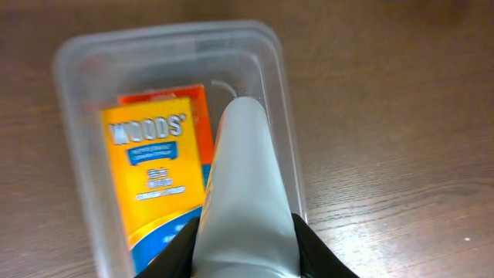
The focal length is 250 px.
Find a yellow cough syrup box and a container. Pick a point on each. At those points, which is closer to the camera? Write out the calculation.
Yellow cough syrup box: at (150, 130), depth ~ 16.0 cm
Container: at (221, 55), depth ~ 25.4 cm
Comparison: 16.0 < 25.4
Closer: yellow cough syrup box
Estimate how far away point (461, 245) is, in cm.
32.9
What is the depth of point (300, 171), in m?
0.278
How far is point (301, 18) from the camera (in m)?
0.269
